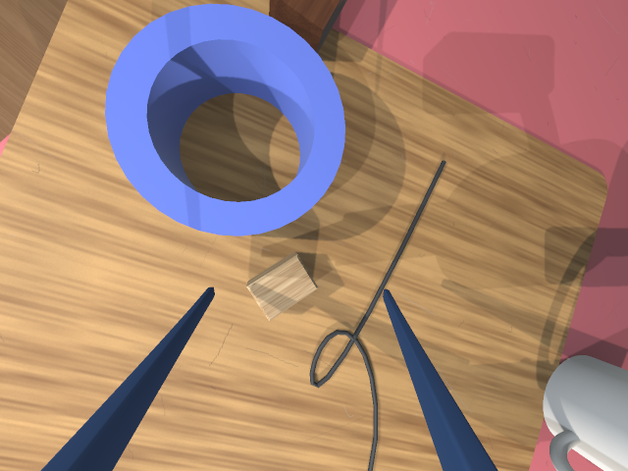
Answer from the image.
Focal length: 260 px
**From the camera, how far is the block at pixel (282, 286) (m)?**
0.156 m.

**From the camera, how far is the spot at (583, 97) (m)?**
0.231 m.

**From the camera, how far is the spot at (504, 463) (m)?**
0.216 m.

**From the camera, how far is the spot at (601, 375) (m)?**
0.204 m.

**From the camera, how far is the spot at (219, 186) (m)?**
0.167 m.

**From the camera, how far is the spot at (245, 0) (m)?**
0.169 m.

